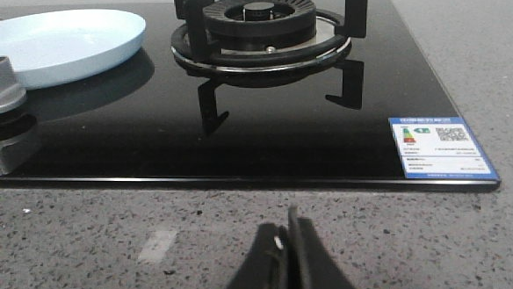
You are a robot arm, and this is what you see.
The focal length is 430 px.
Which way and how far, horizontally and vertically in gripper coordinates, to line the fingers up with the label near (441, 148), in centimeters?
The gripper should go 9.0 cm to the right and 2.3 cm down.
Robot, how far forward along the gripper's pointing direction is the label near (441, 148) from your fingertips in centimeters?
About 13.5 cm, forward only.
